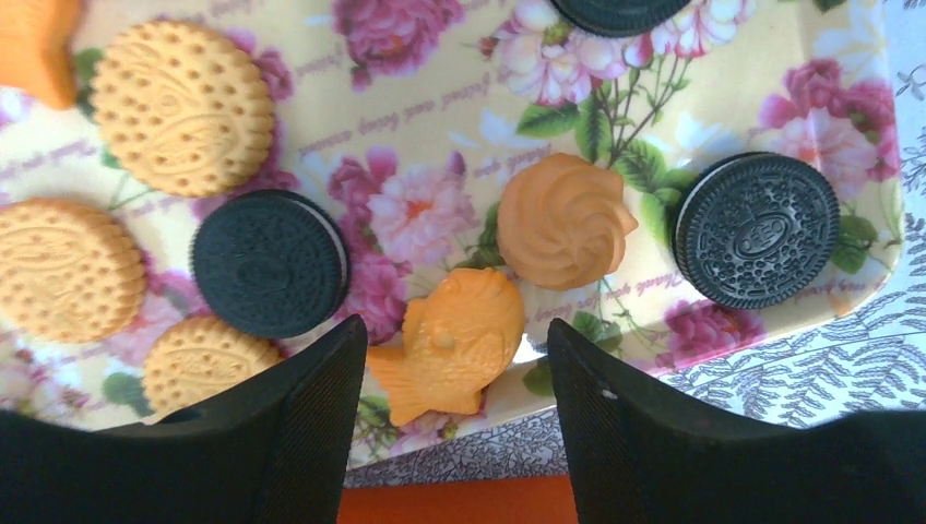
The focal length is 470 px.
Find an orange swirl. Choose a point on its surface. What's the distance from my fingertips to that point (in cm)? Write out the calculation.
Where the fingertips would meet: at (458, 326), depth ~ 14.9 cm
Orange swirl: at (565, 218), depth ~ 13.7 cm
Forward = object depth - fingertip depth = 13.7 - 14.9 = -1.2 cm
Right of the fingertips ~ 3.1 cm
Down from the fingertips ~ -3.3 cm
Total distance = sqrt(forward**2 + right**2 + down**2) = sqrt((-1.2)**2 + 3.1**2 + (-3.3)**2) = 4.7 cm
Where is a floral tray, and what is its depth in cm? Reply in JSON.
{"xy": [437, 98], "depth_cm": 13.8}
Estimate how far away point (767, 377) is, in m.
0.166
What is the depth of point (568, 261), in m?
0.141
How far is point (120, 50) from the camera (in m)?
0.125
